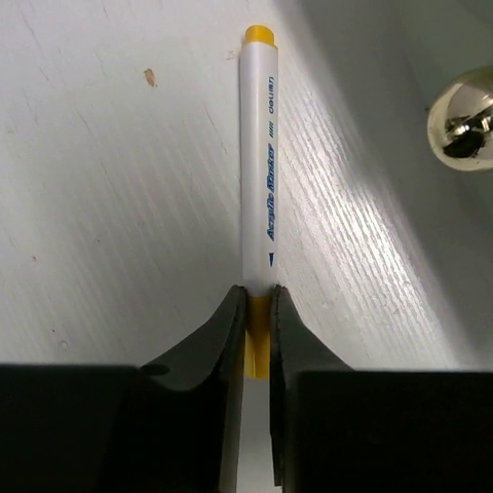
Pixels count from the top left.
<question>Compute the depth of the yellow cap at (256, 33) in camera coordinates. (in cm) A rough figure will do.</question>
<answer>14 cm</answer>
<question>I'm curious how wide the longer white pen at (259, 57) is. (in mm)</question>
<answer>12 mm</answer>
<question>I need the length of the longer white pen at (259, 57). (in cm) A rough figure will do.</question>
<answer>12 cm</answer>
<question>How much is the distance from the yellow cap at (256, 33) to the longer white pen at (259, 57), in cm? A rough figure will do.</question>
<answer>1 cm</answer>
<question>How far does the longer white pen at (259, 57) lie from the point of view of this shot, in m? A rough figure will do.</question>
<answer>0.13 m</answer>
